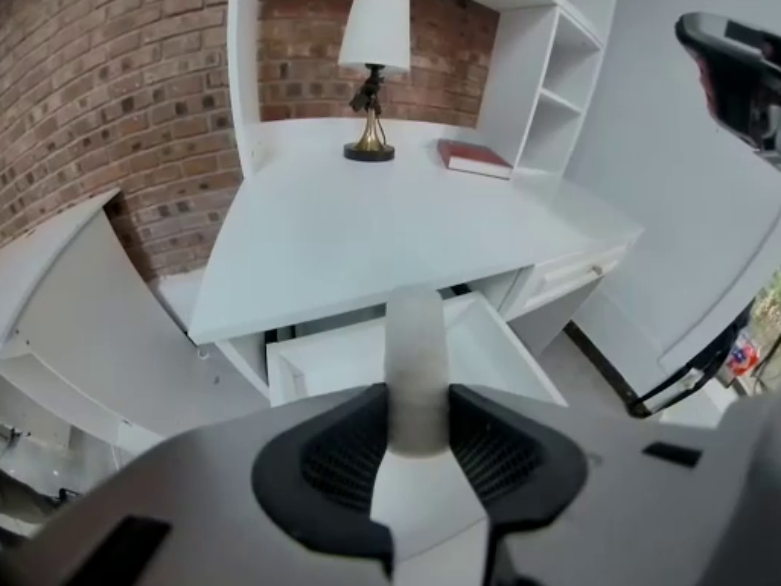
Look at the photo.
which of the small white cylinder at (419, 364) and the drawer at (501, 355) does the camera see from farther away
The drawer.
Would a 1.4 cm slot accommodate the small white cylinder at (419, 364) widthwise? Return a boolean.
False
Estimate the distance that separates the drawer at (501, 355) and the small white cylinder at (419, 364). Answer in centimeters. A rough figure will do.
29 cm.
